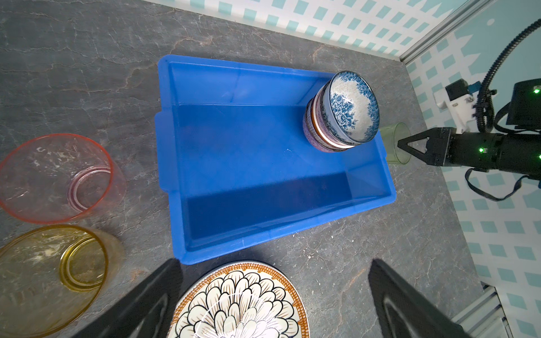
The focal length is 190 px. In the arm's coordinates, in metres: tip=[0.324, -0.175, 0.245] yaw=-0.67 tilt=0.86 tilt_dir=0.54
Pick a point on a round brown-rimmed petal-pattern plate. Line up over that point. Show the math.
Round brown-rimmed petal-pattern plate: at (243, 302)
Where the gripper would land: (226, 249)
Gap right in the picture ≈ 0.044 m
Gap up in the picture ≈ -0.076 m
Picture right, in the arm's axes = (cos(yaw), sin(yaw)) = (cos(-0.67), sin(-0.67)) = (0.784, -0.621)
Picture up, in the arm's axes = (-sin(yaw), cos(yaw)) = (0.621, 0.784)
Move = gap right × picture right + gap up × picture up = 0.044 × (0.784, -0.621) + (-0.076) × (0.621, 0.784) = (-0.013, -0.087) m
Goal = tip + move = (0.324, -0.175) + (-0.013, -0.087) = (0.311, -0.262) m
Length of the move = √((-0.013)² + (-0.087)²) = 0.088 m
Lined up before moving (within 0.02 m)? 0.088 ≥ 0.02, so no
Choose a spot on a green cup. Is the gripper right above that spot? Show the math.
Green cup: at (397, 131)
Where the gripper would land: (226, 249)
Gap right in the picture ≈ 0.349 m
Gap up in the picture ≈ 0.204 m
Picture right, in the arm's axes = (cos(yaw), sin(yaw)) = (cos(-0.67), sin(-0.67)) = (0.784, -0.621)
Picture up, in the arm's axes = (-sin(yaw), cos(yaw)) = (0.621, 0.784)
Move = gap right × picture right + gap up × picture up = 0.349 × (0.784, -0.621) + 0.204 × (0.621, 0.784) = (0.400, -0.057) m
Goal = tip + move = (0.324, -0.175) + (0.400, -0.057) = (0.724, -0.232) m
Length of the move = √(0.400² + (-0.057)²) = 0.404 m
Lined up (within 0.02 m)? 0.404 ≥ 0.02, so no
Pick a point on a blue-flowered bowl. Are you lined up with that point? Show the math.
Blue-flowered bowl: at (350, 111)
Where the gripper would land: (226, 249)
Gap right in the picture ≈ 0.222 m
Gap up in the picture ≈ 0.221 m
Picture right, in the arm's axes = (cos(yaw), sin(yaw)) = (cos(-0.67), sin(-0.67)) = (0.784, -0.621)
Picture up, in the arm's axes = (-sin(yaw), cos(yaw)) = (0.621, 0.784)
Move = gap right × picture right + gap up × picture up = 0.222 × (0.784, -0.621) + 0.221 × (0.621, 0.784) = (0.311, 0.035) m
Goal = tip + move = (0.324, -0.175) + (0.311, 0.035) = (0.635, -0.140) m
Length of the move = √(0.311² + 0.035²) = 0.313 m
Lined up (within 0.02 m)? 0.313 ≥ 0.02, so no
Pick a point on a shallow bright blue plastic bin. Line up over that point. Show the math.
Shallow bright blue plastic bin: at (252, 187)
Where the gripper would land: (226, 249)
Gap right in the picture ≈ 0.056 m
Gap up in the picture ≈ 0.089 m
Picture right, in the arm's axes = (cos(yaw), sin(yaw)) = (cos(-0.67), sin(-0.67)) = (0.784, -0.621)
Picture up, in the arm's axes = (-sin(yaw), cos(yaw)) = (0.621, 0.784)
Move = gap right × picture right + gap up × picture up = 0.056 × (0.784, -0.621) + 0.089 × (0.621, 0.784) = (0.099, 0.035) m
Goal = tip + move = (0.324, -0.175) + (0.099, 0.035) = (0.423, -0.140) m
Length of the move = √(0.099² + 0.035²) = 0.105 m
Lined up before moving (within 0.02 m)? 0.105 ≥ 0.02, so no
